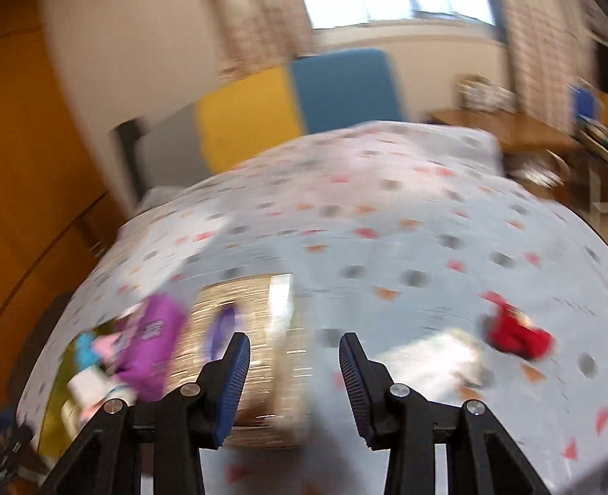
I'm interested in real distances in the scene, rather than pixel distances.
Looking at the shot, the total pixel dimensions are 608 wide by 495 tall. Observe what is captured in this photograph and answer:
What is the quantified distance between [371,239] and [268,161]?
0.585 meters

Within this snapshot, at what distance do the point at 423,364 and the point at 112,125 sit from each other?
171.8 cm

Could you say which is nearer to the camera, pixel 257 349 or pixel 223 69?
pixel 257 349

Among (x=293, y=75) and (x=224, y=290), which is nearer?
(x=224, y=290)

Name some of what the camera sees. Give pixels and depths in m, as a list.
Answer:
- glittering gold box (251, 312): 0.249 m
- dotted white tablecloth (387, 243): 0.424 m

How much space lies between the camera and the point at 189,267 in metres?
0.542

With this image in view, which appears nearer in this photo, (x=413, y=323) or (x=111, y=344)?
(x=413, y=323)

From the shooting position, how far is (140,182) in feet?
3.760

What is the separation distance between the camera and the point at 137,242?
669mm

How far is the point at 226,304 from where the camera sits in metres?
0.266

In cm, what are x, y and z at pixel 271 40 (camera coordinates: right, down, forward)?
(-12.3, -86.3, 84.6)

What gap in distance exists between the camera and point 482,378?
0.215m

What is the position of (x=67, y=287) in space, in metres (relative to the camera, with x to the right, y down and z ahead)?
(-1.191, 0.171, 0.929)

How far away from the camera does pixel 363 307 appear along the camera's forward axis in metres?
0.344

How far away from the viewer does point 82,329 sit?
0.480m

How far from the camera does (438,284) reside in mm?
337

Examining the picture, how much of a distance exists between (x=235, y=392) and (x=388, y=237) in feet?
1.288

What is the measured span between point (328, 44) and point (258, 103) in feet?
1.575
